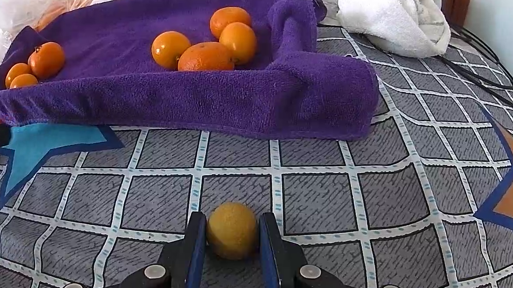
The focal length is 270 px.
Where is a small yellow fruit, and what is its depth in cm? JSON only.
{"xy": [232, 228], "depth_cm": 10.8}
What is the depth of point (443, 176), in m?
0.12
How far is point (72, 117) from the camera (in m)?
0.18
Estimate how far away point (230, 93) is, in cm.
15.3
